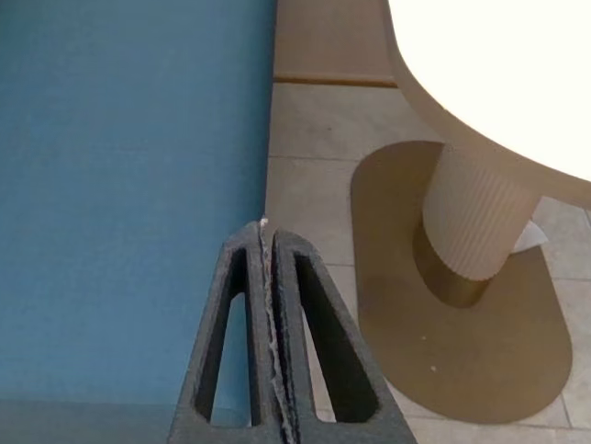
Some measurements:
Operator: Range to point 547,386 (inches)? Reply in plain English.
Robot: The distance between the lens and point 547,386 is 43.1 inches.
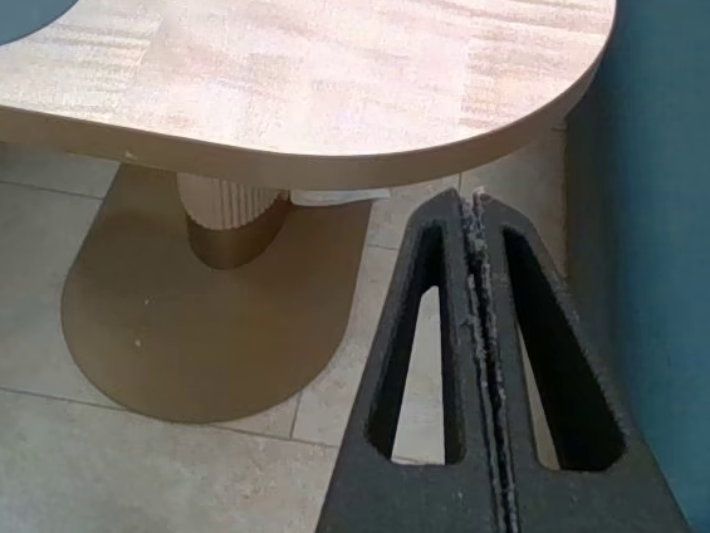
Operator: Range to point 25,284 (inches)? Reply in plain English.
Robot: The distance between the lens and point 25,284 is 44.1 inches.
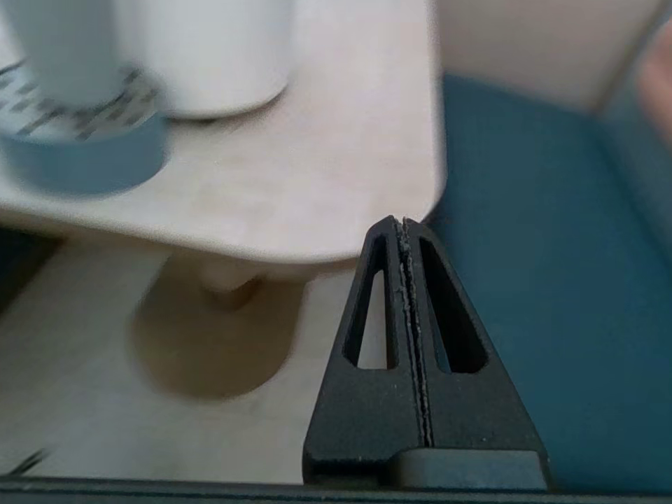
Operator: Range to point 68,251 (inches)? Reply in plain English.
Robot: The distance between the lens and point 68,251 is 47.7 inches.
